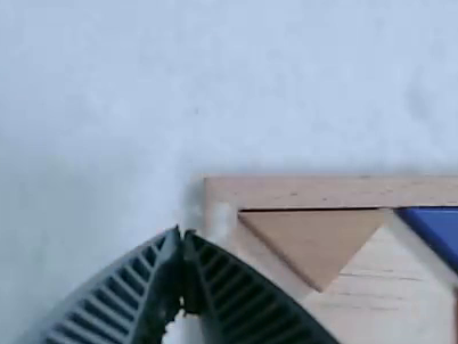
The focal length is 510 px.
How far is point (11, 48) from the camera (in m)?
0.166
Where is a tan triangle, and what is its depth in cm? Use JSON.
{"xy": [313, 240], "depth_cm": 16.2}
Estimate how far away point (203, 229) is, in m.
0.156
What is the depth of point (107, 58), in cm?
16.8
